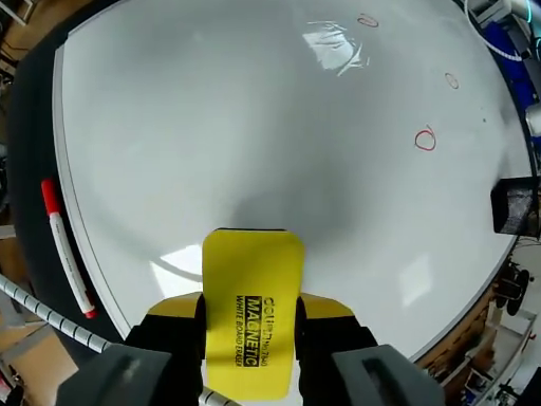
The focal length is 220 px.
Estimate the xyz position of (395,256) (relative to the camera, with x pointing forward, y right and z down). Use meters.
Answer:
(0.187, 0.122, 0.051)

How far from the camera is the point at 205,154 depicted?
0.164 m

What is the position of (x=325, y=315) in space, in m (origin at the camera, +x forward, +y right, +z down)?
(0.083, 0.024, 0.047)

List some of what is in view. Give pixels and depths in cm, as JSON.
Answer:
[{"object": "whiteboard", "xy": [256, 110], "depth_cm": 16.9}, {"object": "yellow eraser", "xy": [252, 306], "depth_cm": 9.5}]

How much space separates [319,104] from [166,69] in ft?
0.463

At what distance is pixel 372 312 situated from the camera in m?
0.184

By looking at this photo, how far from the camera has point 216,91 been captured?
165 mm

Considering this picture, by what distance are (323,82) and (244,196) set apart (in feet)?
0.408

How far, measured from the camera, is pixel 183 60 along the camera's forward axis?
6.33 inches

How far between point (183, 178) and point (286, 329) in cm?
12.9

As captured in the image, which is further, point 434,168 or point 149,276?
point 434,168

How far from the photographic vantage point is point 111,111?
0.152 metres

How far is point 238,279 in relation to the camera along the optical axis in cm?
9.6

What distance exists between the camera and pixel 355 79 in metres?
0.182

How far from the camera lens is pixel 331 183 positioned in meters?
0.177

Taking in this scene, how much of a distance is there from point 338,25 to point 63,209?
34.9 cm

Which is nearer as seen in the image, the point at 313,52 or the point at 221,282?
the point at 221,282

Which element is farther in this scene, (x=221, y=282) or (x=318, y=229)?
(x=318, y=229)
